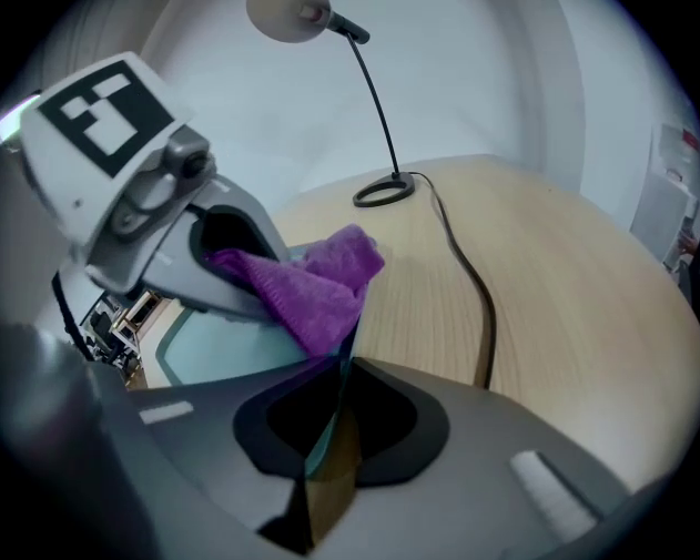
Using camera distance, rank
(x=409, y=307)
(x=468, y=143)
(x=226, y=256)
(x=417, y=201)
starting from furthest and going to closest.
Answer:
(x=468, y=143), (x=417, y=201), (x=409, y=307), (x=226, y=256)

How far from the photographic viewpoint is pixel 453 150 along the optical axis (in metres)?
0.498

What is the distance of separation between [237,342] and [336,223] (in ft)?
0.804

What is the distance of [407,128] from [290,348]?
2.629ft

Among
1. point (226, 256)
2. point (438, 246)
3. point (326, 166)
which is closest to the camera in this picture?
point (226, 256)

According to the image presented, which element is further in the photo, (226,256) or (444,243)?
(444,243)

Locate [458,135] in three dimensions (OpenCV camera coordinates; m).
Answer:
(0.422, -0.559, 0.457)

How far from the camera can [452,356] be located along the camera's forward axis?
0.092 m

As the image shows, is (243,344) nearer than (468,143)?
Yes

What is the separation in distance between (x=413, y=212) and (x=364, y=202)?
11.3 centimetres

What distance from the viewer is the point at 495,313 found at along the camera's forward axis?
9.9 centimetres

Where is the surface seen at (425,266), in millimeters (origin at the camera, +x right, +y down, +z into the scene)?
(74, -13, 156)

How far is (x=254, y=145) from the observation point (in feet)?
2.307

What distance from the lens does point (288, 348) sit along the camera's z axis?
14.2 centimetres

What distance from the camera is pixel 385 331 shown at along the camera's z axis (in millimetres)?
123

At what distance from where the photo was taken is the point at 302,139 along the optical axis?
63.5 centimetres

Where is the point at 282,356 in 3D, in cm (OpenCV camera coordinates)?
(-6.1, 7.0, 13.9)

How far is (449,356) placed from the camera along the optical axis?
9.2 cm

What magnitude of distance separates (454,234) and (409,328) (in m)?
0.135

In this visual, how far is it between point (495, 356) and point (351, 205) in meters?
0.358

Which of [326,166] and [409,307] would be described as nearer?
[409,307]

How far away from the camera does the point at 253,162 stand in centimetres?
76.9

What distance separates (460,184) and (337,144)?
0.597 meters
